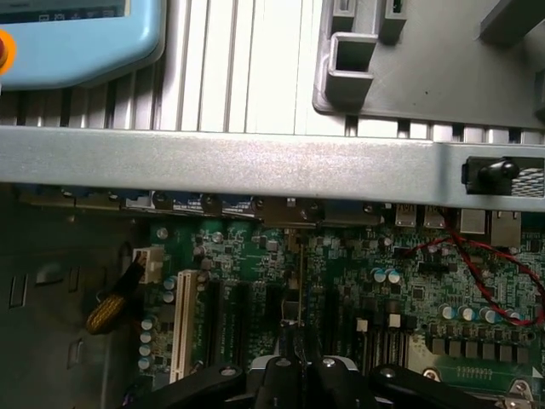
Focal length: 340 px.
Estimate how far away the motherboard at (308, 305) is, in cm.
23.3
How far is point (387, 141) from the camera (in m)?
0.086
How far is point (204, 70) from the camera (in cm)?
26.7
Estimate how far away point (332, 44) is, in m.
0.221
